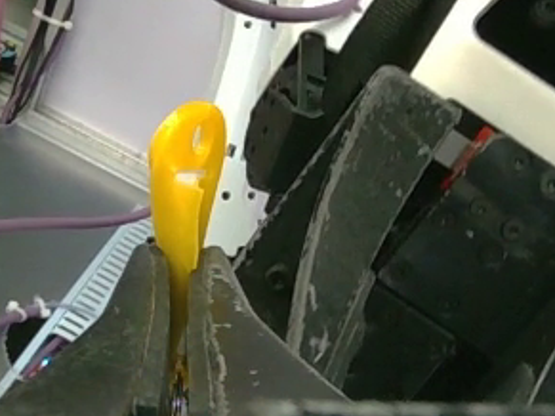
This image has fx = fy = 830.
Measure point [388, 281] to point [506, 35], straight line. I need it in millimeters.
I'd say 70 mm.

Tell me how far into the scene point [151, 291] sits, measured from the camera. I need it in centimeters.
About 11.7 cm from the camera.

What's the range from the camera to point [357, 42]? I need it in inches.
I'd estimate 12.6 in.

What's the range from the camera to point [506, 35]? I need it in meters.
That's 0.215 m.

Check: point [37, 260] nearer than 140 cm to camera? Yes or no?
Yes

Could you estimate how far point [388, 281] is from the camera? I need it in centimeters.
About 22.2 cm from the camera.

